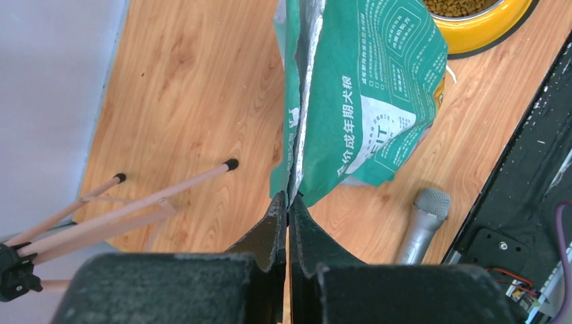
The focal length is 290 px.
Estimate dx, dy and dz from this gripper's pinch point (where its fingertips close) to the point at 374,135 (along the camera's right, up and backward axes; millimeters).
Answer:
(52, 36, -30)

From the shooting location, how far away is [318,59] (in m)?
0.160

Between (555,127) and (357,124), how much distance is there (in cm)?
38.8

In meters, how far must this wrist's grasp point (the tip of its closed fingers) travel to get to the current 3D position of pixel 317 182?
0.019

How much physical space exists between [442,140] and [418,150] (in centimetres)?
3.6

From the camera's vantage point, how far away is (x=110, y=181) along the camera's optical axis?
55.3 cm

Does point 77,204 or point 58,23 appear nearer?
point 77,204

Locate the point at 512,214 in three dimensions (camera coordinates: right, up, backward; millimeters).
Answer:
(314, -70, -410)

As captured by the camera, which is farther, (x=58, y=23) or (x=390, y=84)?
(x=58, y=23)

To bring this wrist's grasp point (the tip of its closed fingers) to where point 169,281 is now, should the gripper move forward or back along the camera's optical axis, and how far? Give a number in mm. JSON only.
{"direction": "back", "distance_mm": 117}

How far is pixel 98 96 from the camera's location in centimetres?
61.6

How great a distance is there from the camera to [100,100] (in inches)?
24.30

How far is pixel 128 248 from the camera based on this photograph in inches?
24.45

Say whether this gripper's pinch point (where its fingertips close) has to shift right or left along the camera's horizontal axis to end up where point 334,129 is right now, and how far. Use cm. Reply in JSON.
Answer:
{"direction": "right", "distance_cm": 2.5}

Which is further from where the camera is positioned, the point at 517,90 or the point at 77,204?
the point at 77,204

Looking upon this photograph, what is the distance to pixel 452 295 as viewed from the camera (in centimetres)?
3.2

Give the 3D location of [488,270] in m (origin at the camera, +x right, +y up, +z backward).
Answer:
(0.286, -0.153, -0.418)

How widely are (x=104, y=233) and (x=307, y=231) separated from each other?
0.391 metres

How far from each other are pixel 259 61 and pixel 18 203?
0.542m

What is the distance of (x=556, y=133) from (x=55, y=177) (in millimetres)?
884

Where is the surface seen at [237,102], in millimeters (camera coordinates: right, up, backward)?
(-95, 110, -518)

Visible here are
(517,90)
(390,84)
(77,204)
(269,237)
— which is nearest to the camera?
(269,237)

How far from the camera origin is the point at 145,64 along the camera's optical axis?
568 millimetres

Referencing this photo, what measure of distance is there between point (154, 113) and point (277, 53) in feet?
0.893

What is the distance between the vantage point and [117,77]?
590 mm

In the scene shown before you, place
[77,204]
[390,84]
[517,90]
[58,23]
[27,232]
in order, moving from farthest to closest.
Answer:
[58,23]
[77,204]
[517,90]
[27,232]
[390,84]

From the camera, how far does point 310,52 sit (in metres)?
0.110
